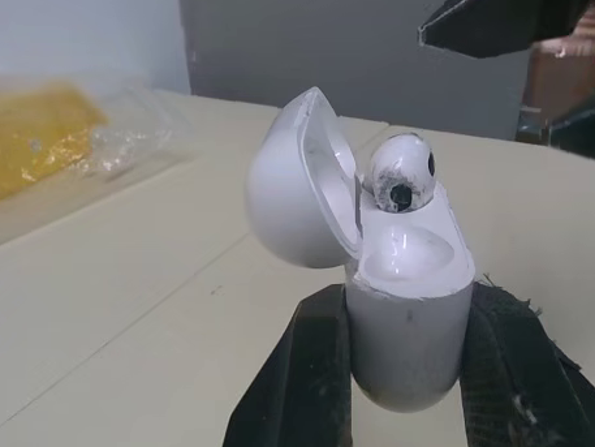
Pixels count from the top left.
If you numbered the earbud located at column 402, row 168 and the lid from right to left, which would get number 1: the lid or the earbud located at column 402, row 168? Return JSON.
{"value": "the earbud"}
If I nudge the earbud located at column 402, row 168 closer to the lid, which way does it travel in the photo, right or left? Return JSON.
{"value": "left"}
